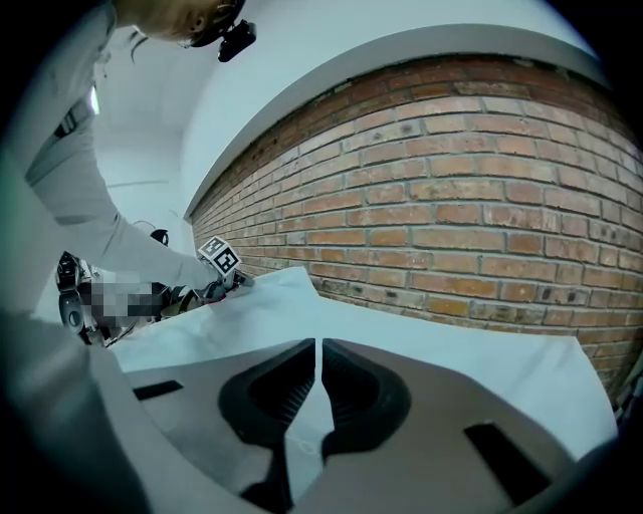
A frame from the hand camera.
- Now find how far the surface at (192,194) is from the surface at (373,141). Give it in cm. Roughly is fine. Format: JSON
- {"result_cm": 173}
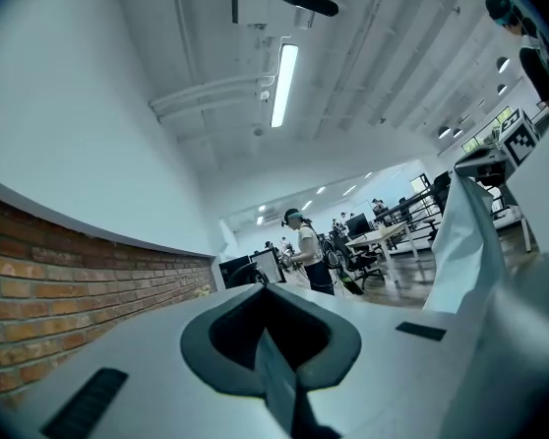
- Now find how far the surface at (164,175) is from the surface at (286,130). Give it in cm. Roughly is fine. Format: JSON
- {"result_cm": 268}
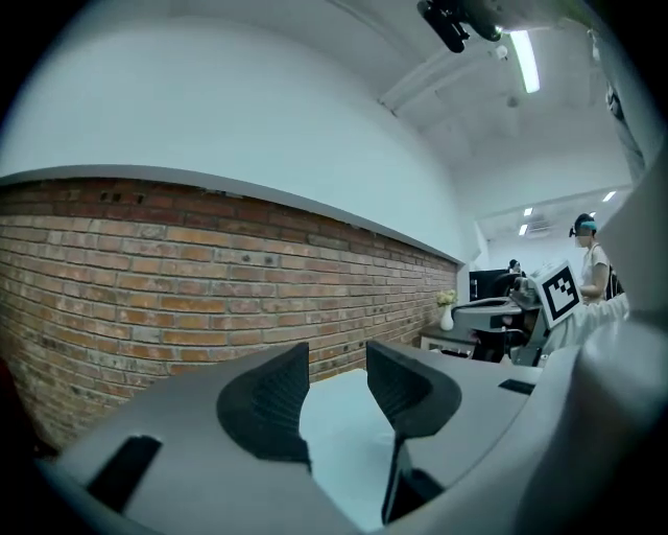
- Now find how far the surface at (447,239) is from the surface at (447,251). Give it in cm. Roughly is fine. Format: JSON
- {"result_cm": 14}
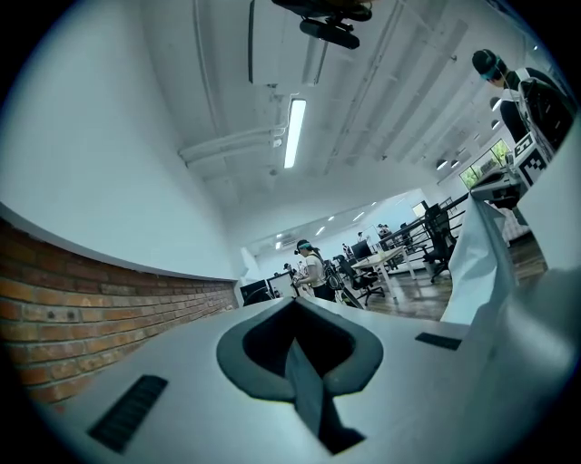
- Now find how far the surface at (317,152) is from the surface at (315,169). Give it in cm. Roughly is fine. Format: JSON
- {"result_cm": 59}
